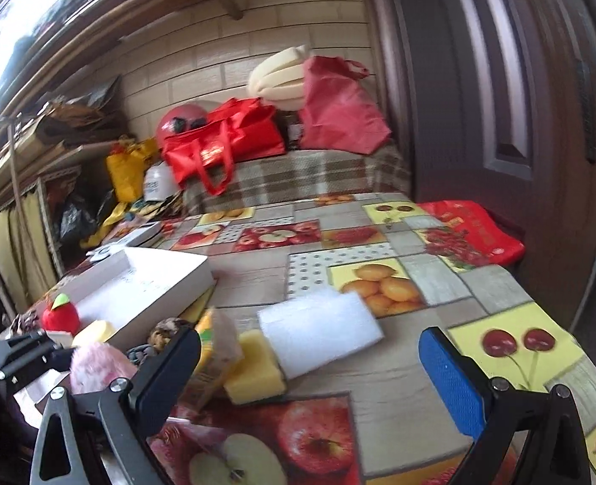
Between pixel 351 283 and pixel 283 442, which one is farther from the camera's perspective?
pixel 351 283

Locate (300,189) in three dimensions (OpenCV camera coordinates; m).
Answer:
(0.009, -0.164, 0.802)

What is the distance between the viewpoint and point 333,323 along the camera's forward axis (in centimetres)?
20.9

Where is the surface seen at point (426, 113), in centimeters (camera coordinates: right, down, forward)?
(38.6, -39.9, 65.6)

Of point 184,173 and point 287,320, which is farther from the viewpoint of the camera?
point 184,173

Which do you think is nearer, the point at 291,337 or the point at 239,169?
the point at 291,337

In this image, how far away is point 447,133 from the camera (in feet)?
2.21

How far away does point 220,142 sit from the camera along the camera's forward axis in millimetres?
745

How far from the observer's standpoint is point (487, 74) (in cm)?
45.8

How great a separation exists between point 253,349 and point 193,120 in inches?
36.93

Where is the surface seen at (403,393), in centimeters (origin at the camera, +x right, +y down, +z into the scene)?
(7.8, 11.2, 15.9)

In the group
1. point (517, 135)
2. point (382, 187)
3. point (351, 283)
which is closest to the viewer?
point (351, 283)

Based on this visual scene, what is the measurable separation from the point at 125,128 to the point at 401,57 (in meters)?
1.27

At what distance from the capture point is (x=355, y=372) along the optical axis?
19.1 centimetres

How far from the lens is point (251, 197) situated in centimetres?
82.4

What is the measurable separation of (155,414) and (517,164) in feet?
2.43

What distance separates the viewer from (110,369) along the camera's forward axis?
0.12m

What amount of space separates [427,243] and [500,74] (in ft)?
1.76

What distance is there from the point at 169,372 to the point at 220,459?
11.0 centimetres

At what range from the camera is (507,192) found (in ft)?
1.65

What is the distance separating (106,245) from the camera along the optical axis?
56.8 cm

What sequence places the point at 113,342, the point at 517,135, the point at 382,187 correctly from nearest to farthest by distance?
the point at 113,342
the point at 517,135
the point at 382,187

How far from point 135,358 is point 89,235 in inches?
42.37
